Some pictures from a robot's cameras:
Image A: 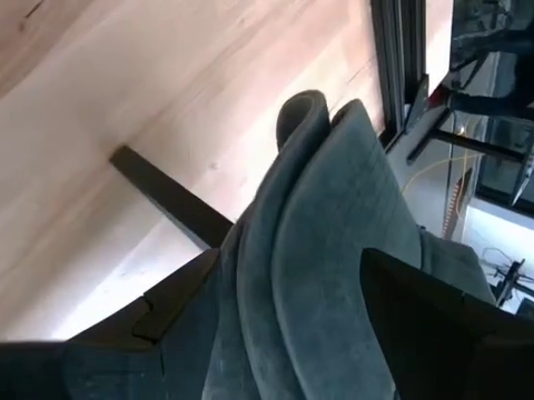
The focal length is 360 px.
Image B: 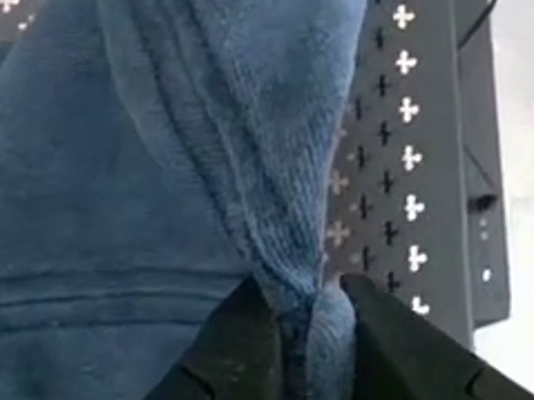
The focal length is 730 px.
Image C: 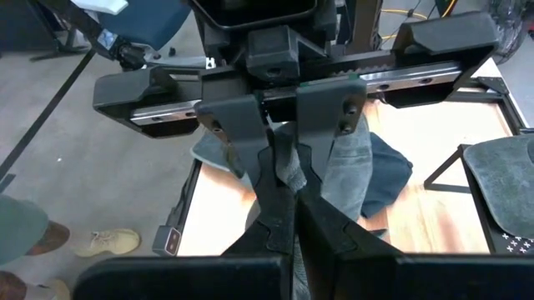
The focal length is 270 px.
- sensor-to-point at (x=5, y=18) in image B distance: 22.0 cm.
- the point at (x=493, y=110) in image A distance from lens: 244.9 cm.
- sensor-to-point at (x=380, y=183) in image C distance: 53.7 cm.
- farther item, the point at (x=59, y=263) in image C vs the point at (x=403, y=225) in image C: The point at (x=59, y=263) in image C.
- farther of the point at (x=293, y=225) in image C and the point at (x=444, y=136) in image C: The point at (x=444, y=136) in image C.
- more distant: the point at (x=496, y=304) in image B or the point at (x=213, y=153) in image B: The point at (x=496, y=304) in image B.
